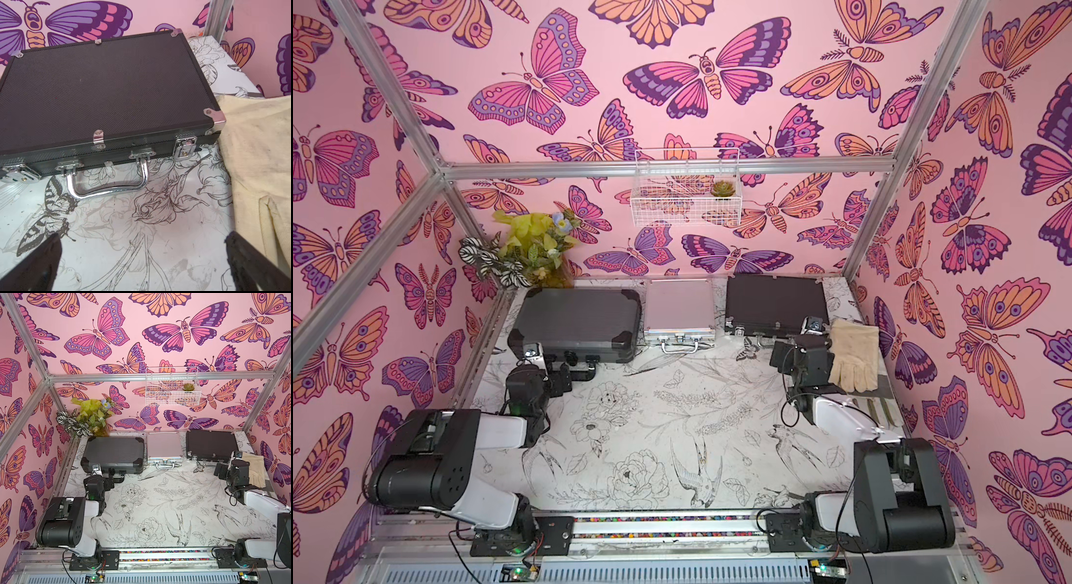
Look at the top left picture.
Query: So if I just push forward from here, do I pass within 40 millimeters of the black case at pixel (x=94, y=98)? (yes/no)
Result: No
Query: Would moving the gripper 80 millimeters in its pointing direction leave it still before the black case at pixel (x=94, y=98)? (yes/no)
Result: Yes
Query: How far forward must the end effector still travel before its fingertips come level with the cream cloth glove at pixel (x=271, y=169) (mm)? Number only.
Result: 110
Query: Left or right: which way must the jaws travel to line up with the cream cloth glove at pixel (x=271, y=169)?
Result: right
